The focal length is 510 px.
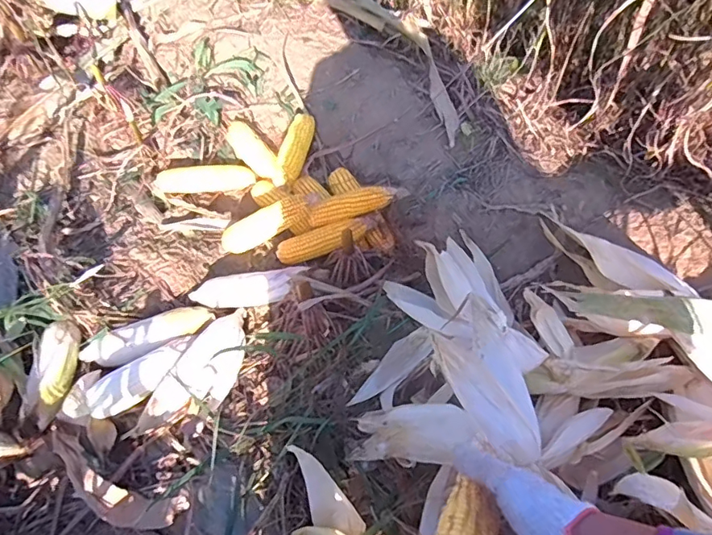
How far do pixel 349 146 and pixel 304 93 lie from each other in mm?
186

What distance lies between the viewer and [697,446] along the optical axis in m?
0.625

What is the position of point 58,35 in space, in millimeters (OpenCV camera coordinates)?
(-805, -626, 1371)

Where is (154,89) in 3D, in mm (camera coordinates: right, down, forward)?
(-498, -438, 1250)

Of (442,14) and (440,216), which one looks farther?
(442,14)

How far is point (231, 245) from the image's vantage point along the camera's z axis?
0.974 metres

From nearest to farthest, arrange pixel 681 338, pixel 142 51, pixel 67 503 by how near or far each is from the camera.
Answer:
1. pixel 681 338
2. pixel 67 503
3. pixel 142 51

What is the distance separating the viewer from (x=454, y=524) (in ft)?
1.333

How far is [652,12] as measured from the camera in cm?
75.1

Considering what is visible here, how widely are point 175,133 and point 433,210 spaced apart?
627 mm

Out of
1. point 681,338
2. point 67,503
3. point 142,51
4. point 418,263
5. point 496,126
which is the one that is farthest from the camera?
point 142,51

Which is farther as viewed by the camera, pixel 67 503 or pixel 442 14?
pixel 442 14

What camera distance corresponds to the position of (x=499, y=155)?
982mm

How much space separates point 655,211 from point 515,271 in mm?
276

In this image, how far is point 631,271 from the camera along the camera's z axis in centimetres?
78.0

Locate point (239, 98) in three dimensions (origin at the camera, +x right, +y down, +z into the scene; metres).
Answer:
(-0.272, -0.394, 1.183)

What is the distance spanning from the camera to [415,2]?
1.280m

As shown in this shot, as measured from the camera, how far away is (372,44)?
1.266 m

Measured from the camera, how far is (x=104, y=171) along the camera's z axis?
3.737 ft

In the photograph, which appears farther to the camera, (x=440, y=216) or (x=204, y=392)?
(x=440, y=216)

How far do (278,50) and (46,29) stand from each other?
0.637 metres

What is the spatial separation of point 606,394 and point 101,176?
1.088m

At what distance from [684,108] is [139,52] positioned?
1232 millimetres
